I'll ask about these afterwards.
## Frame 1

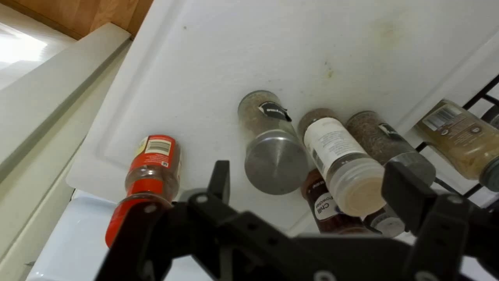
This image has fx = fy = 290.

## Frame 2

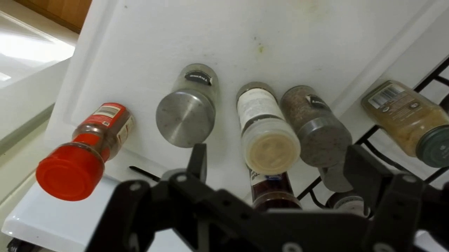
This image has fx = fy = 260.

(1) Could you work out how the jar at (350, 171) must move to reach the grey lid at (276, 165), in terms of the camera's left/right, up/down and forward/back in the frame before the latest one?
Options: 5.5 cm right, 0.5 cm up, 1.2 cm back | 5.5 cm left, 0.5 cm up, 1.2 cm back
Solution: 5.5 cm left, 0.5 cm up, 1.2 cm back
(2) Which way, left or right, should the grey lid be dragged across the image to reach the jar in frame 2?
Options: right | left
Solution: right
